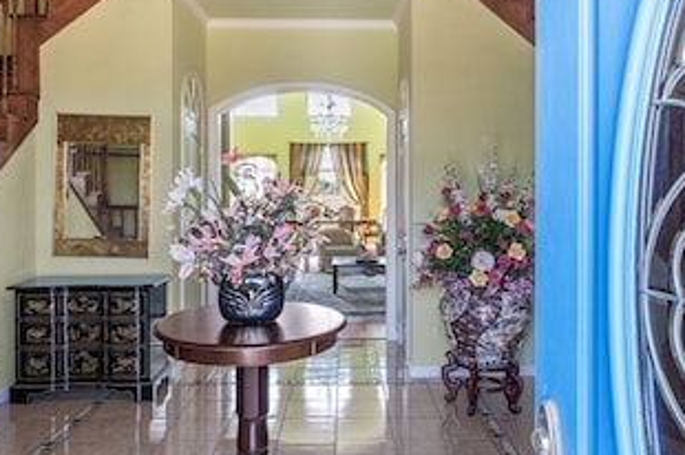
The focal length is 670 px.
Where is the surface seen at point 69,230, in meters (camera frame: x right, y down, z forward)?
(-1.98, 0.01, 4.89)

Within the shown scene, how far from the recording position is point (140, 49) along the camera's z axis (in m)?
4.87

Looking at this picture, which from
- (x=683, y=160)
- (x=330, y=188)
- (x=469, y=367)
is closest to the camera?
(x=683, y=160)

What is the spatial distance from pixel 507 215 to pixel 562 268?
3261 millimetres

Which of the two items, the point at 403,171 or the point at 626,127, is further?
the point at 403,171

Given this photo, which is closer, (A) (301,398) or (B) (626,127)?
(B) (626,127)

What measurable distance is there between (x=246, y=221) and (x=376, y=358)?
129 inches

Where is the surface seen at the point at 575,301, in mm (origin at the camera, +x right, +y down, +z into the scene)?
(305, 95, 873)

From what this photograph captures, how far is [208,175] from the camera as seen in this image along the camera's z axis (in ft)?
20.7

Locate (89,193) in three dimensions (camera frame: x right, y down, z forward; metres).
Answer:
(-1.84, -0.26, 4.88)

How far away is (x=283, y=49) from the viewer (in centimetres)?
640

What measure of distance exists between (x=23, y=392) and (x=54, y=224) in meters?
1.18

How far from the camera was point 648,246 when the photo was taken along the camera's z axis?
768 millimetres

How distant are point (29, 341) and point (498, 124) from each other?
3.60m

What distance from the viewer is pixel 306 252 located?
2.71 m

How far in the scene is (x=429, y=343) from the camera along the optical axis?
504 cm

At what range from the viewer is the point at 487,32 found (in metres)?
4.92

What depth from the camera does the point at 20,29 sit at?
4766 mm

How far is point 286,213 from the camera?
8.70 feet

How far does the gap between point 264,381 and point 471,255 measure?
198cm

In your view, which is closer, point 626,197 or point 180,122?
point 626,197

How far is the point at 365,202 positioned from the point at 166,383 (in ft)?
31.5

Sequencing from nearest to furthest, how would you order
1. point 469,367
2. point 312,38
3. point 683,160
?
point 683,160
point 469,367
point 312,38
